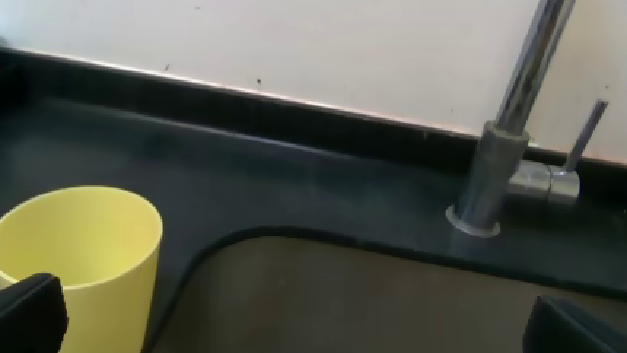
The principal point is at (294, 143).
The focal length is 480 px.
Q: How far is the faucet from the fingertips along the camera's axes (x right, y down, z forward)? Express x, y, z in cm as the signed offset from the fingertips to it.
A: 17.2, -0.8, 29.5
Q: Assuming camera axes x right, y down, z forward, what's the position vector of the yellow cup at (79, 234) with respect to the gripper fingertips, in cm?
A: -11.9, 1.5, 16.5
